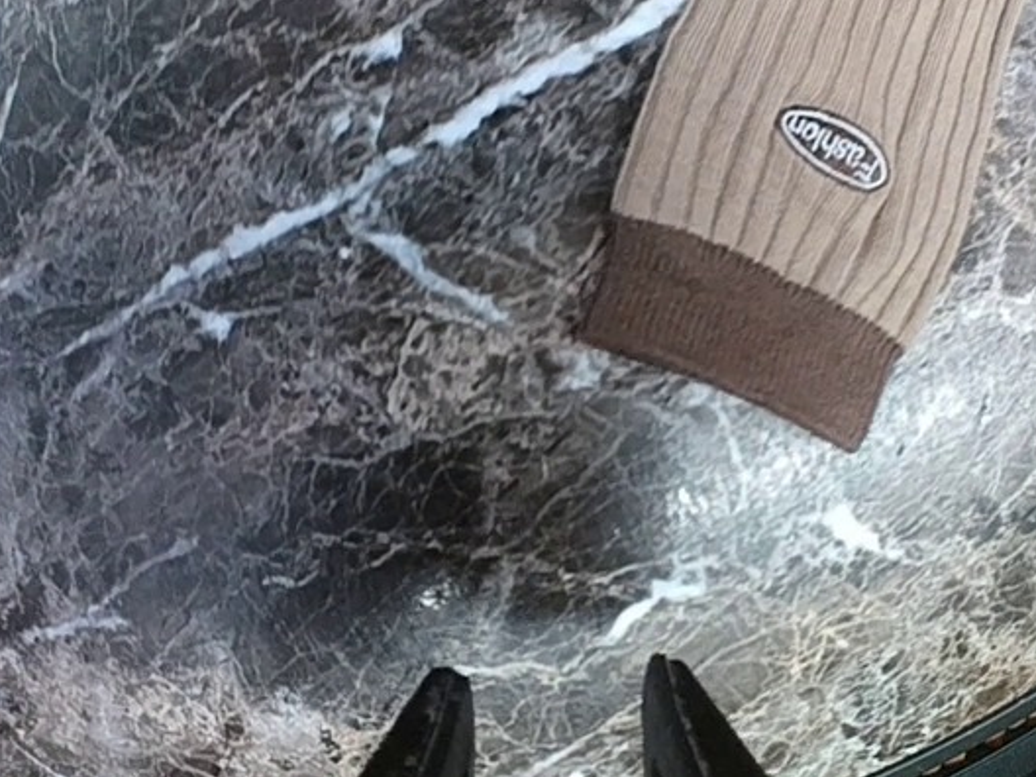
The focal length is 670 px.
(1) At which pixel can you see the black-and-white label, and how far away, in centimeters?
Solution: (836,146), 13.6 cm
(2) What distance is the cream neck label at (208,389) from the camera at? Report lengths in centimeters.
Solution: I can't find the cream neck label in this picture.
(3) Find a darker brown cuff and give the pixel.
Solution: (744,324)
